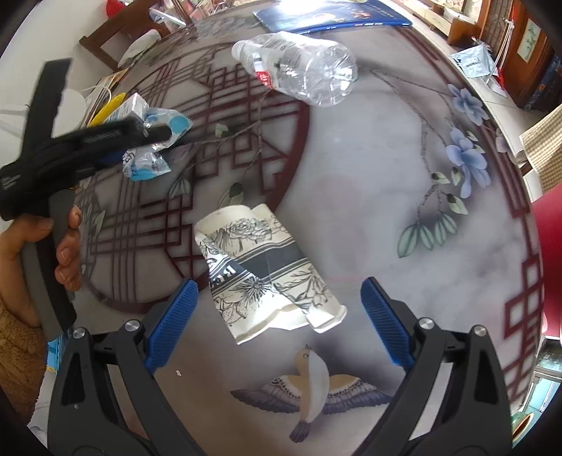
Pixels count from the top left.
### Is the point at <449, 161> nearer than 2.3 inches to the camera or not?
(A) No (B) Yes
A

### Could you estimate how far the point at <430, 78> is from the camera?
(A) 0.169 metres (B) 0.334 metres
A

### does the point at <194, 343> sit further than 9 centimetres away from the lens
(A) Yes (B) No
A

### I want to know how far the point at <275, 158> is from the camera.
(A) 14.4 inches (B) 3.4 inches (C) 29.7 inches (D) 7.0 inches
D

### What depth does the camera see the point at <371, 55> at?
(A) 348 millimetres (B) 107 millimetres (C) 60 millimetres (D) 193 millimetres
D

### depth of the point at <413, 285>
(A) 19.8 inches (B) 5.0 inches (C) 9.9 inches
B

